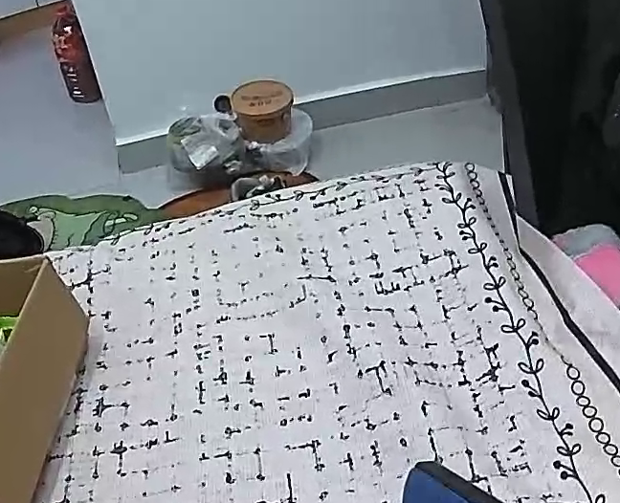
Is pixel <237, 128> or is pixel <576, 335> the farther one from the camera? Answer: pixel <237, 128>
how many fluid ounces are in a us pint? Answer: 16 fluid ounces
Depth-wise, how much farther is pixel <181, 37> than pixel <553, 118> in cm? Answer: 98.0
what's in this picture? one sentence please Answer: a white cloth with a black broken-line pattern and a leafy vine border fills most of the view, with some containers and bags on the floor by a wall behind it.
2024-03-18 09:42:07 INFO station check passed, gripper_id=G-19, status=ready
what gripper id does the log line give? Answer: the gripper id is G-19.
Tell me if pixel <15, 408> is farther away than pixel <450, 40>. Return a boolean. Answer: False
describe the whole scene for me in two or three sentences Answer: it's an indoor scene looking across a surface covered by a white cloth with black markings, with part of a cardboard box on the left and the corner of something dark blue at the bottom. beyond it, a tub with an orange-brown lid and some plastic-wrapped items sit on the floor near a pale wall. there's also a red bottle at the top left and a bit of pink fabric on the right.
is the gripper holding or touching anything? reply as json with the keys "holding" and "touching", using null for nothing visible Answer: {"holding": null, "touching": null}
pixel <445, 76> or the point at <296, 388> nearer to camera Answer: point at <296, 388>
